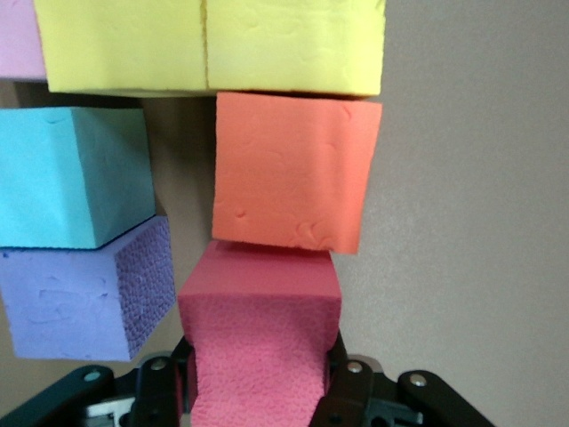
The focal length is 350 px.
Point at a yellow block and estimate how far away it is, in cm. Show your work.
Position in the image: (140, 48)
Opposite edges: (43, 48), (204, 48)
Size in pixels = 204 - 43 = 161 px
True size ≈ 6.0 cm
Depth = focal length · true size / size in pixels = 350 · 6.0 / 161 = 13.0 cm
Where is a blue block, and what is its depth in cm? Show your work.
Position in the image: (76, 178)
Opposite edges: (77, 108), (77, 247)
Size in pixels = 247 - 108 = 139 px
True size ≈ 5.9 cm
Depth = focal length · true size / size in pixels = 350 · 5.9 / 139 = 14.9 cm
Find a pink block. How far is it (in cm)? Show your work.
Position in the image: (260, 306)
Opposite edges: (185, 334), (336, 334)
Size in pixels = 336 - 185 = 151 px
True size ≈ 5.5 cm
Depth = focal length · true size / size in pixels = 350 · 5.5 / 151 = 12.7 cm
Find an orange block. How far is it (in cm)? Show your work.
Position in the image: (293, 164)
Opposite edges: (216, 168), (367, 178)
Size in pixels = √((367 - 216)² + (178 - 168)²) = 151 px
True size ≈ 5.9 cm
Depth = focal length · true size / size in pixels = 350 · 5.9 / 151 = 13.7 cm
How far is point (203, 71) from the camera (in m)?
0.123
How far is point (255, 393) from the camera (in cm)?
13.2
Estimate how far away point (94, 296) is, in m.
0.157
